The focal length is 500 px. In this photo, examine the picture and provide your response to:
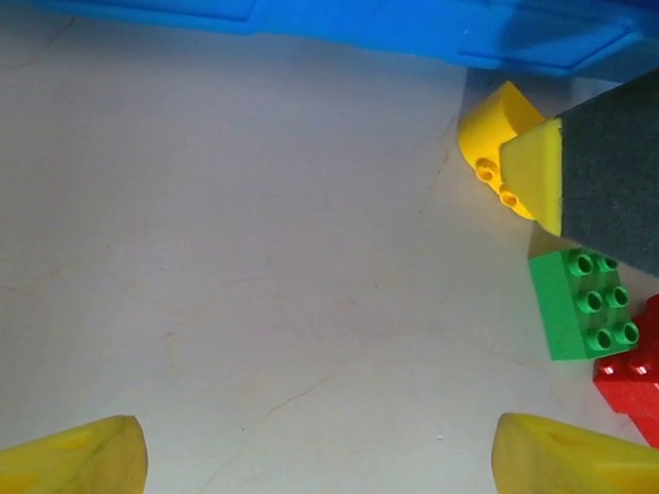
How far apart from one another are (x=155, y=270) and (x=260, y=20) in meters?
0.095

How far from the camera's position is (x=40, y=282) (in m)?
0.157

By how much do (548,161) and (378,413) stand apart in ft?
0.356

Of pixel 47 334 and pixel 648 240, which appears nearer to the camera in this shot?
pixel 648 240

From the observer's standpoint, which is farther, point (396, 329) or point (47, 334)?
point (396, 329)

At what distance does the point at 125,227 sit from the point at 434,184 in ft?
0.430

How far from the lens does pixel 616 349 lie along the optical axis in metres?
0.215

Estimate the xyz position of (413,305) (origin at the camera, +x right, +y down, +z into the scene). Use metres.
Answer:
(0.035, 0.024, 0.206)

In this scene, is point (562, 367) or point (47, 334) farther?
point (562, 367)

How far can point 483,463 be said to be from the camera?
0.660 ft

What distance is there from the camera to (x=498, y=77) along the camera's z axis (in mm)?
253

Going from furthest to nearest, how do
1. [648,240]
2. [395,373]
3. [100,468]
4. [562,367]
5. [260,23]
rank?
[562,367]
[395,373]
[260,23]
[648,240]
[100,468]

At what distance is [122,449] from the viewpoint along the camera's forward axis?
3.27 inches

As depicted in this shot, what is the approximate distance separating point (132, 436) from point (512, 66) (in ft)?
0.699

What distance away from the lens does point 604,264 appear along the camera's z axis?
221 mm

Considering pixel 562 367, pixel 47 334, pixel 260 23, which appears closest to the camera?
pixel 47 334

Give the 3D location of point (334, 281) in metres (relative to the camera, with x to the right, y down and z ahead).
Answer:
(0.002, 0.014, 0.195)

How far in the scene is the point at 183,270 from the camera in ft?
0.574

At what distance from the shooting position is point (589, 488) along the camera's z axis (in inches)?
2.55

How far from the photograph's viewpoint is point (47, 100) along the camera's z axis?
0.171 m

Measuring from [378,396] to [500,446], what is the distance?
0.103 meters

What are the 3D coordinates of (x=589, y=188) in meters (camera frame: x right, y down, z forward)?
(0.072, -0.016, 0.140)

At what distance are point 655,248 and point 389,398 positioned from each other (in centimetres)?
10.5
